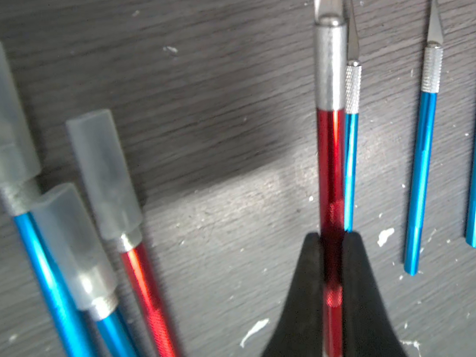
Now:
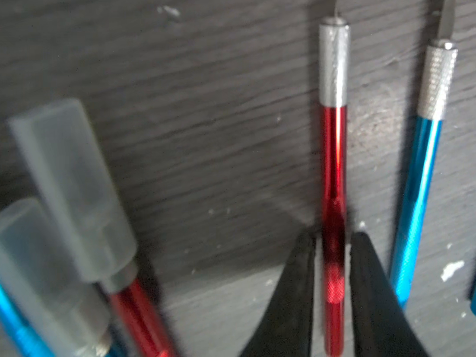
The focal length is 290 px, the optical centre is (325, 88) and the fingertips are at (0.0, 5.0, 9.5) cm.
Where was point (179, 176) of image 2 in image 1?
[173, 164]
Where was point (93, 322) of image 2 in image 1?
[107, 278]
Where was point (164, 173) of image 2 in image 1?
[163, 162]
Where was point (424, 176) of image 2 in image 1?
[350, 156]
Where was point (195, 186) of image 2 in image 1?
[186, 171]
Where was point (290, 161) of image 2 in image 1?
[255, 150]
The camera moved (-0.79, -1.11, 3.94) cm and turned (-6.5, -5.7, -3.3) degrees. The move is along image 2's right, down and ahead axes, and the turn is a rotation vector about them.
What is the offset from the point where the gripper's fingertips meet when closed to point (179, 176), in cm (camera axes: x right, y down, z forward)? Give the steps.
Match in image 1: (173, 164)
Lens distortion: small
Corrected for the turn = (173, 164) rotated by (6.5, 5.7, 3.3) degrees = (208, 120)
Shift in y = 120 − 176 = -56 px
Pixels from centre = 120 − 88 = 32 px
Depth = (focal length × move down − pixels from centre × move ahead) / shift = (290 × (-1.11) − 32 × 3.94) / (-56) = (-321.9 − 126.08) / (-56) = -447.98 / (-56) = 8.0 cm
Right of the camera = (x − centre x) × depth / focal length = (179 − 325) × 8.0 / 290 = -4.0 cm
Down from the camera = (y − centre y) × depth / focal length = (176 − 88) × 8.0 / 290 = 2.4 cm
Offset = (right, down, depth) − fingertips = (-4.0, 2.4, 8.0) − (0.0, 5.0, 9.5) = (-4.0, -2.6, -1.5) cm
Between the fingers? no
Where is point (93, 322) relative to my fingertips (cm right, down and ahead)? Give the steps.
Match in image 1: (107, 278)
Lens distortion: small
Corrected for the turn = (107, 278) rotated by (6.5, 5.7, 3.3) degrees = (152, 214)
Shift in y = 214 − 322 = -108 px
Pixels from centre = 214 − 88 = 126 px
Depth = (focal length × move down − pixels from centre × move ahead) / shift = (290 × (-1.11) − 126 × 3.94) / (-108) = (-321.9 − 496.44) / (-108) = -818.34 / (-108) = 7.6 cm
Right of the camera ≈ -6.1 cm
Down from the camera ≈ 5.7 cm
Offset = (right, down, depth) − fingertips = (-6.1, 5.7, 7.6) − (0.0, 5.0, 9.5) = (-6.1, 0.7, -1.9) cm
Between the fingers? no
